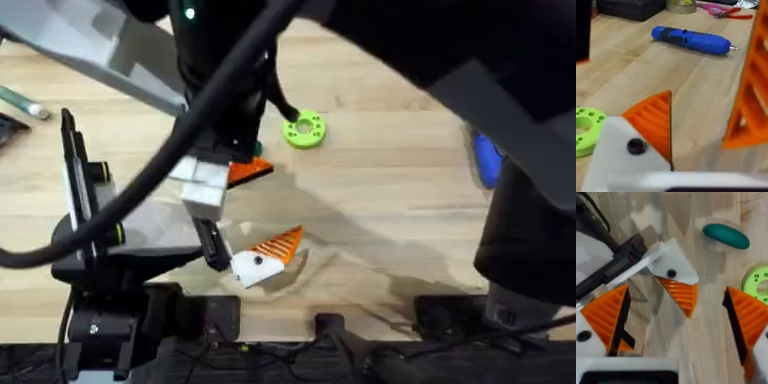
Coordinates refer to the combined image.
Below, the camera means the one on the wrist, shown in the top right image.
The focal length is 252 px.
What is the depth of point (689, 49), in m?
0.64
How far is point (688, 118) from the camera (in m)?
0.42
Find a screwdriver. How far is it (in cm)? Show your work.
Position in the image: (691, 40)
Opposite edges: (651, 34), (737, 48)
Span in pixels = √((737 − 651)² + (48 − 34)²) = 87 px
Physical span ≈ 22.5 cm
Distance = focal length × physical span / span in pixels = 252 × 22.5 / 87 = 65.2 cm
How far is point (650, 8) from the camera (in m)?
0.80
